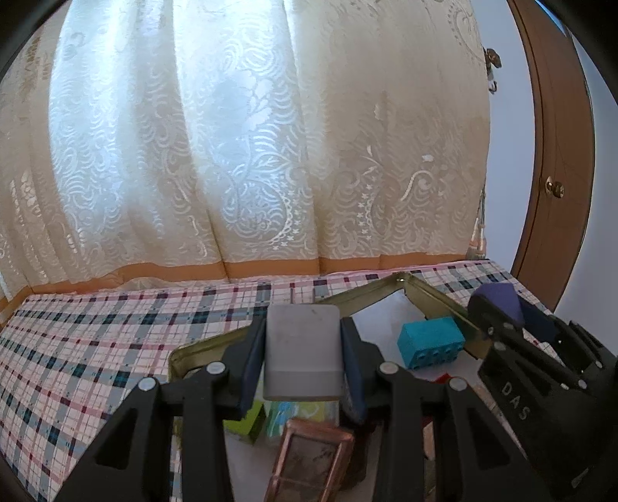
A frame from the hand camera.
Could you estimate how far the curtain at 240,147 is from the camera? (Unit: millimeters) In camera coordinates, the curtain at 240,147 has a depth of 248 millimeters.
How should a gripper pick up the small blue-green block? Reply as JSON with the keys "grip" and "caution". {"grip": "close the jaws on two opposite sides of the block", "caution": "avoid hitting the rim of the container or nearby items"}
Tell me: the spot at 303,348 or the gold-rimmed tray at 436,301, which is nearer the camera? When the spot at 303,348 and the gold-rimmed tray at 436,301 are compared by distance to the camera, the closer is the spot at 303,348.
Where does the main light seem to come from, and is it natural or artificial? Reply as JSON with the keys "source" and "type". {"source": "behind the curtain", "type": "natural"}
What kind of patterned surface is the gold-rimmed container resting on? A checked cloth
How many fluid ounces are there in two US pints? 32 fluid ounces
